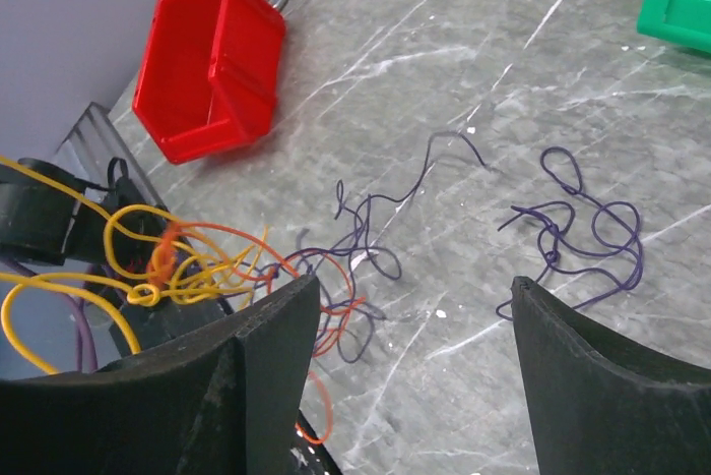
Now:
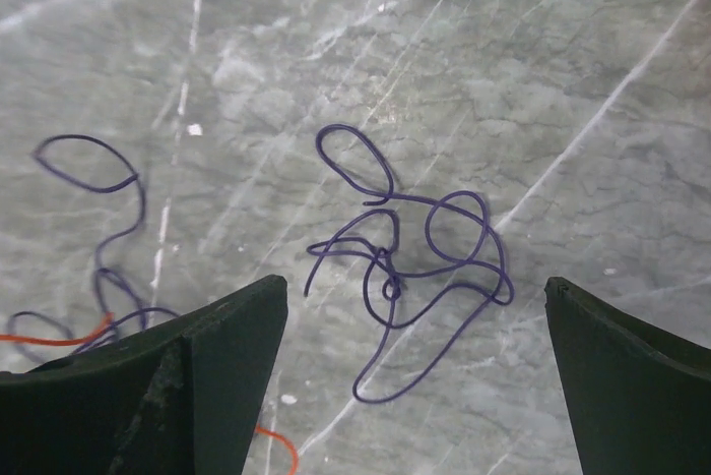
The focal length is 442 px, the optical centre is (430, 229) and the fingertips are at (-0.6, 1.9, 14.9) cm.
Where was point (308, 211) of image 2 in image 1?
[516, 193]
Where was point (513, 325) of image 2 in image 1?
[630, 315]
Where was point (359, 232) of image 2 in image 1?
[544, 215]
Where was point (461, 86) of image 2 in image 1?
[650, 147]
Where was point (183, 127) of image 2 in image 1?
[465, 127]
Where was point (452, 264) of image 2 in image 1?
[602, 254]
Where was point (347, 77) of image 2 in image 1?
[577, 125]
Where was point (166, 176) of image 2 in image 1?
[440, 150]
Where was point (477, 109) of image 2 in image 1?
[656, 163]
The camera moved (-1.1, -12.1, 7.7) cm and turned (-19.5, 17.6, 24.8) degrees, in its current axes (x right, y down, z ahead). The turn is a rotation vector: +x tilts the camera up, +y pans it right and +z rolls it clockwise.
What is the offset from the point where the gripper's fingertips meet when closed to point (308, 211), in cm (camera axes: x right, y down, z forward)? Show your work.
Match in image 1: (516, 193)
Lens distortion: small
Corrected for the turn = (516, 193) rotated by (19.5, -17.6, -24.8) degrees = (323, 29)
Shift in y = 29 - 211 = -182 px
Pixels from centre = 29 - 229 = -200 px
Depth = (focal length × move down - pixels from centre × move ahead) / shift = (442 × (-12.1) - (-200) × 7.7) / (-182) = (-5348.2 - (-1540)) / (-182) = -3808.2 / (-182) = 20.9 cm
Right of the camera = (x - centre x) × depth / focal length = (308 - 430) × 20.9 / 442 = -5.8 cm
Down from the camera = (y - centre y) × depth / focal length = (211 - 229) × 20.9 / 442 = -0.9 cm
Offset = (right, down, depth) - fingertips = (-5.8, -0.9, 20.9) - (-0.6, 1.9, 14.9) = (-5.2, -2.8, 6.0) cm
If I closed now, would that point be between the fingertips? no
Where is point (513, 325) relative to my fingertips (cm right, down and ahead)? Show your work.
Match in image 1: (630, 315)
Lens distortion: small
Corrected for the turn = (630, 315) rotated by (19.5, -17.6, -24.8) degrees = (472, 108)
Shift in y = 108 - 325 = -217 px
Pixels from centre = 108 - 229 = -121 px
Depth = (focal length × move down - pixels from centre × move ahead) / shift = (442 × (-12.1) - (-121) × 7.7) / (-217) = (-5348.2 - (-931.7)) / (-217) = -4416.5 / (-217) = 20.4 cm
Right of the camera = (x - centre x) × depth / focal length = (513 - 430) × 20.4 / 442 = 3.8 cm
Down from the camera = (y - centre y) × depth / focal length = (325 - 229) × 20.4 / 442 = 4.4 cm
Offset = (right, down, depth) - fingertips = (3.8, 4.4, 20.4) - (-0.6, 1.9, 14.9) = (4.4, 2.5, 5.5) cm
If I closed now, would that point be between the fingertips? no
